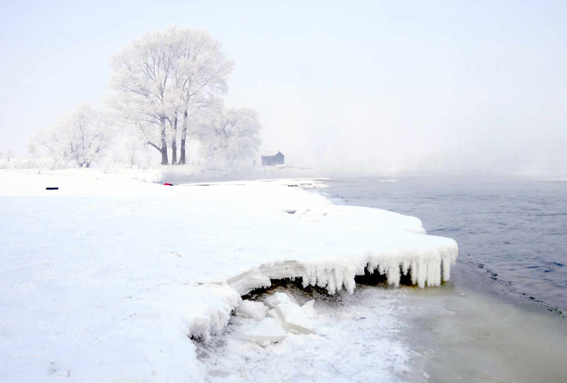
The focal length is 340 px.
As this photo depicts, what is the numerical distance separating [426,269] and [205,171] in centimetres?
3378

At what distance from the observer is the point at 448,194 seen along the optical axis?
23.8 metres

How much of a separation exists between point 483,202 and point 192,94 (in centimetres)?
2732

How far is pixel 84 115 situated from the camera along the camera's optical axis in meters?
33.2

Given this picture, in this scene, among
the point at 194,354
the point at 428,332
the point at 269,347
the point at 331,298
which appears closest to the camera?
the point at 194,354

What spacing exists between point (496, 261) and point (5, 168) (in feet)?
82.8

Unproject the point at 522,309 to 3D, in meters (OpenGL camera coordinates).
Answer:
(3.86, -1.89, -5.53)

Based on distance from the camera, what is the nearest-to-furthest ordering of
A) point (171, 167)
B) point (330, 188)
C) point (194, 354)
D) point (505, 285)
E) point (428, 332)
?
point (194, 354)
point (428, 332)
point (505, 285)
point (330, 188)
point (171, 167)

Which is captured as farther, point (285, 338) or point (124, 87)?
point (124, 87)

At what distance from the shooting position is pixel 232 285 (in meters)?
4.55

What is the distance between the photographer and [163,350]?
283cm

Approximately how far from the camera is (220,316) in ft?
12.3

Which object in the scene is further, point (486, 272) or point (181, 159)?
point (181, 159)

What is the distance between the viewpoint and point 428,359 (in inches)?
154

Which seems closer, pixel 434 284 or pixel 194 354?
pixel 194 354

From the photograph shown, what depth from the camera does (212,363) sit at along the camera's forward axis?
131 inches

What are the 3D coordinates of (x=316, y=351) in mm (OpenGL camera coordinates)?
(379, -1806, -3883)

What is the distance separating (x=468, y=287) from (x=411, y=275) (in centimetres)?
108

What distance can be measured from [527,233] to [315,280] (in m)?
9.45

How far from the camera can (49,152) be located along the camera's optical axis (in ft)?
112

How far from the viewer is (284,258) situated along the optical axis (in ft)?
18.1

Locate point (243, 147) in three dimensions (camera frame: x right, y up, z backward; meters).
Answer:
(-5.37, 5.85, -45.84)

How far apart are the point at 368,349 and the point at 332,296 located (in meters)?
1.70
